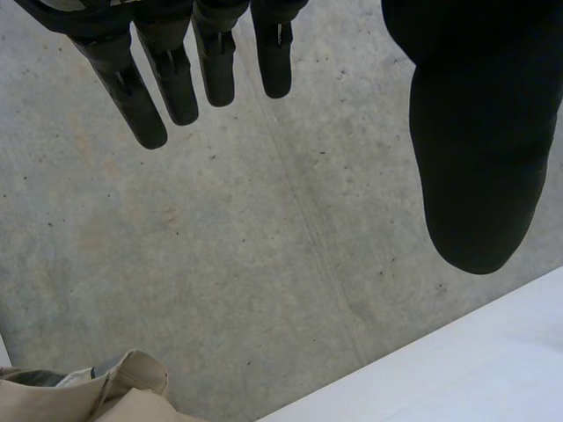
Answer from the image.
Estimate the distance between the camera and the point at (487, 405). roughly 0.438m
Quick one: depth of the point at (274, 158)? roughly 0.690m
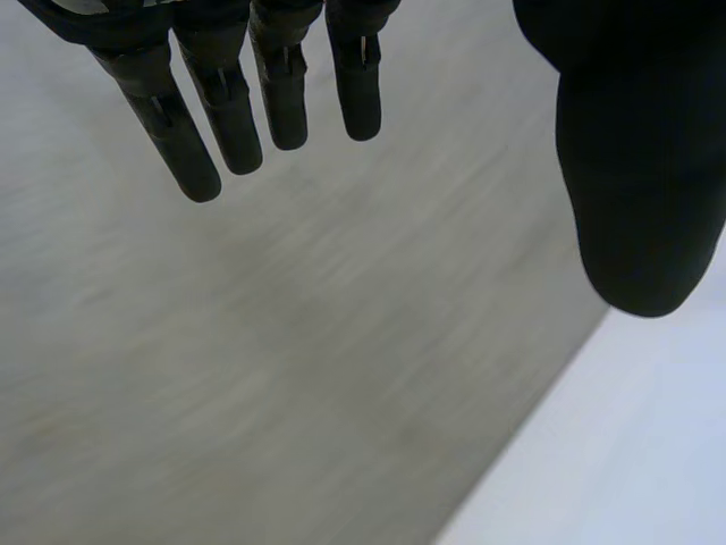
Estimate the distance between the camera and the point at (483, 216). roughly 0.681m
Quick one: depth of the point at (108, 382)? roughly 0.496m
